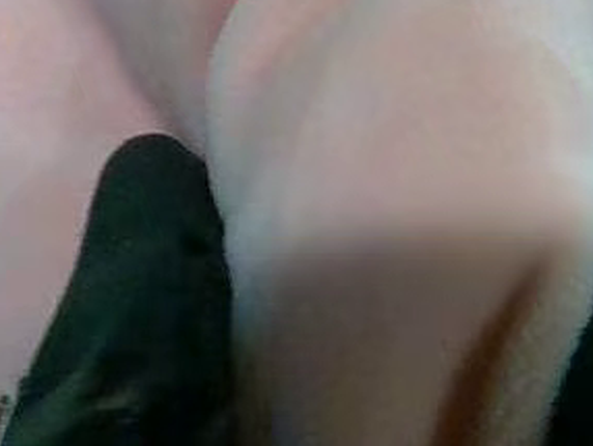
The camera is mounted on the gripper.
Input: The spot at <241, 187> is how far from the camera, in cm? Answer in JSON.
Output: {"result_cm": 7.0}
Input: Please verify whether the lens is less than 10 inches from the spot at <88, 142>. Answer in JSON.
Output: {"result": true}
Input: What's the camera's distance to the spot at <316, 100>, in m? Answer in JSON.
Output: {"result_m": 0.066}
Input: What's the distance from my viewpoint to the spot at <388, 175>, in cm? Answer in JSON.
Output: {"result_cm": 6.1}
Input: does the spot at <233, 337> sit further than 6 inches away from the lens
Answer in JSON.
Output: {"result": false}
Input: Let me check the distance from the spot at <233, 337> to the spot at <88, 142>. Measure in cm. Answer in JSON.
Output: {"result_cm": 5.1}
